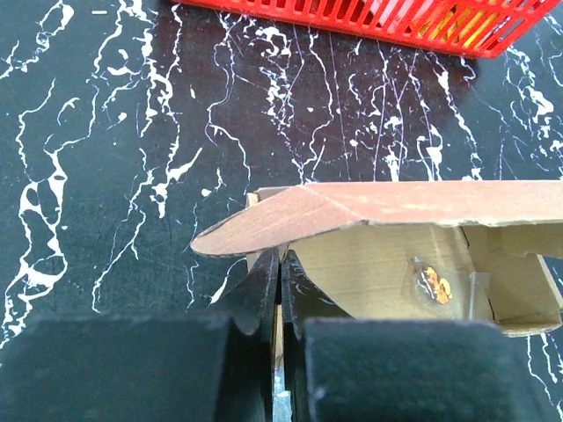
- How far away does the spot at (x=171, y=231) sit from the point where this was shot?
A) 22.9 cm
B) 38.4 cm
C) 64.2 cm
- A)
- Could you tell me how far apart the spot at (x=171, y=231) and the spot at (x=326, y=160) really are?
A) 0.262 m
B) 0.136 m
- B)
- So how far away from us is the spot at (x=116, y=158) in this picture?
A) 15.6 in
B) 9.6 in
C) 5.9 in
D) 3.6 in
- B)
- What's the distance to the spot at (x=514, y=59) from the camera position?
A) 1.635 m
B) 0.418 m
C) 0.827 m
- B)
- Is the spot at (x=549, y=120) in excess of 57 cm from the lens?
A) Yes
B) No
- B)
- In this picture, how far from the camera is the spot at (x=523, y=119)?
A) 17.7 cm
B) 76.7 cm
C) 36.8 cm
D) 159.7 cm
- C)
